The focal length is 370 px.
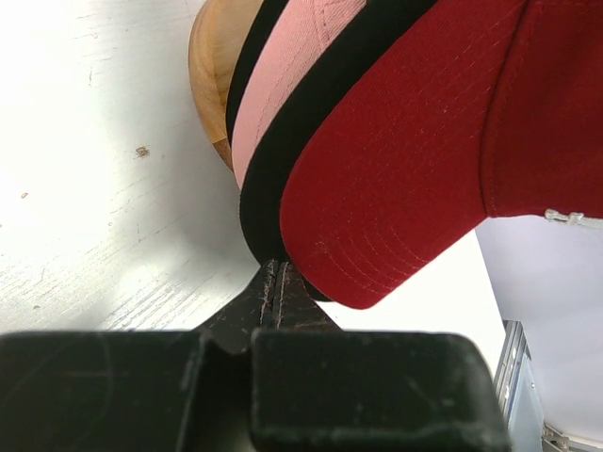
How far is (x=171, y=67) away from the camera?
0.202 metres

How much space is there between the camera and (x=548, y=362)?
650 mm

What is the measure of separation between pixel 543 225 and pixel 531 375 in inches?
12.63

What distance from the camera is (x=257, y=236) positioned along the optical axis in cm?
14.5

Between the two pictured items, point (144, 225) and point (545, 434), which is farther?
point (545, 434)

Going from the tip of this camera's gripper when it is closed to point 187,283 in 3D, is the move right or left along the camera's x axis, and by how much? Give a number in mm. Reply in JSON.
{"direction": "left", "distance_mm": 52}

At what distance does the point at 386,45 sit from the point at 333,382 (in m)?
0.100

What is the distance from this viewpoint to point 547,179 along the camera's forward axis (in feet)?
0.400

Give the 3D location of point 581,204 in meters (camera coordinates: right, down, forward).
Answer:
(0.096, -0.008, 0.123)

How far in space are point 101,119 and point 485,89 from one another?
16.1 cm

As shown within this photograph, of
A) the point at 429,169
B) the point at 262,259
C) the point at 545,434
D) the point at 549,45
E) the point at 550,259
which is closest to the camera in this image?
the point at 549,45

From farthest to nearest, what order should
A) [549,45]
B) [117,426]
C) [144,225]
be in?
[144,225]
[549,45]
[117,426]

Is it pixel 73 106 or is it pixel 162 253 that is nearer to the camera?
pixel 73 106

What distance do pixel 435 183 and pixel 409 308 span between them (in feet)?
0.864

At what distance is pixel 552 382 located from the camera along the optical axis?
670 millimetres

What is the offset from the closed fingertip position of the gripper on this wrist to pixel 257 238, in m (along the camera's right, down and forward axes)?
(-0.009, -0.013, -0.004)

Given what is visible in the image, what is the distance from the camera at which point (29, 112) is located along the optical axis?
152mm

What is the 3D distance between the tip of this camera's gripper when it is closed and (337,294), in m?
0.028

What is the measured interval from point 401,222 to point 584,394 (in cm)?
74.8

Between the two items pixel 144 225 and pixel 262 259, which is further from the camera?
pixel 144 225

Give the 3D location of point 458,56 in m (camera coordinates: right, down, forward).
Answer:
(0.047, -0.050, 0.105)

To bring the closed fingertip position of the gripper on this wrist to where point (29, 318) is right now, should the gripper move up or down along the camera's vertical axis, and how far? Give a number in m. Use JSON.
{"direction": "down", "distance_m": 0.019}

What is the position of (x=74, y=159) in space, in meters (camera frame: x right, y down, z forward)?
(-0.097, -0.031, 0.163)

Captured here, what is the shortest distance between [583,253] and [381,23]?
576 mm

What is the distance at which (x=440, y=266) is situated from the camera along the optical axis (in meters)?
0.431

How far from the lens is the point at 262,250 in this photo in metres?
0.149

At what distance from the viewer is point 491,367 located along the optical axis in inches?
20.82
